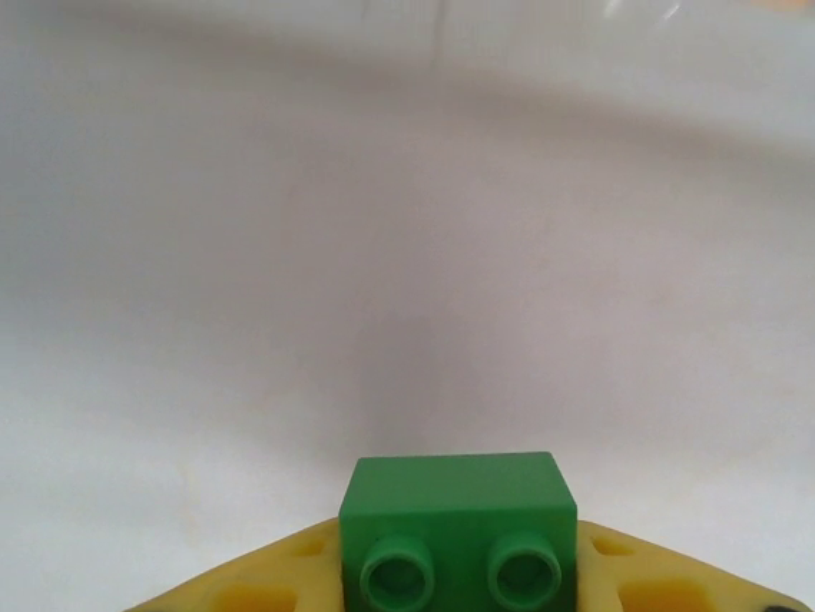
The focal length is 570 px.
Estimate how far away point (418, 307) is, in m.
0.154
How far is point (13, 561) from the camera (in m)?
0.145
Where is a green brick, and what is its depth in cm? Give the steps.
Location: (460, 543)
Opposite edges: (343, 570), (575, 570)
Apparent span = 575 − 343 = 232 px
Physical span ≈ 3.0 cm
Depth = focal length × physical span ÷ apparent span = 570 × 3.0 ÷ 232 = 7.4 cm
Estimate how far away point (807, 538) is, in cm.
16.2
